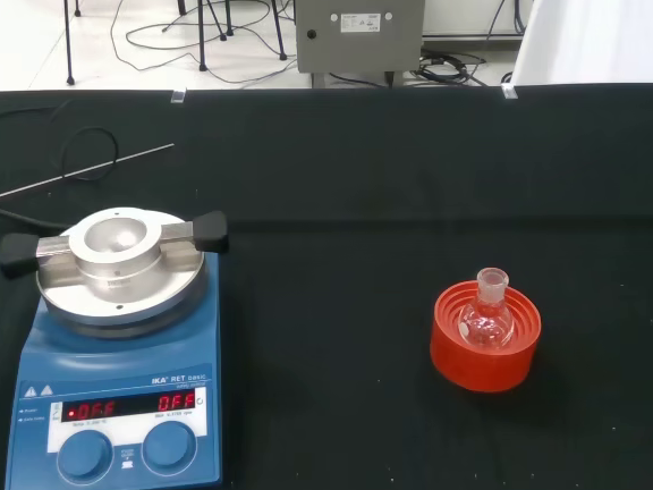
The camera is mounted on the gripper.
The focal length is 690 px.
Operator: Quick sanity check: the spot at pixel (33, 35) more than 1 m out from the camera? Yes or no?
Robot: Yes.
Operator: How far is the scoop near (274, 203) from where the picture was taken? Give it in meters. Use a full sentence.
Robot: I can't answer that: there isn't a scoop in the photo.
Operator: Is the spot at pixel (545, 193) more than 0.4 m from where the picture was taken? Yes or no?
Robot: Yes.
